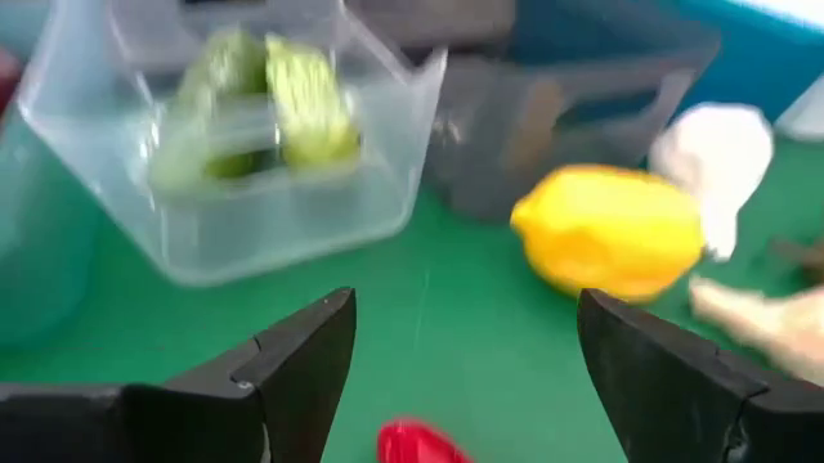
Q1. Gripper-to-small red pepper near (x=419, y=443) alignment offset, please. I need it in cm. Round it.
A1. left by 1 centimetre, then down by 5 centimetres

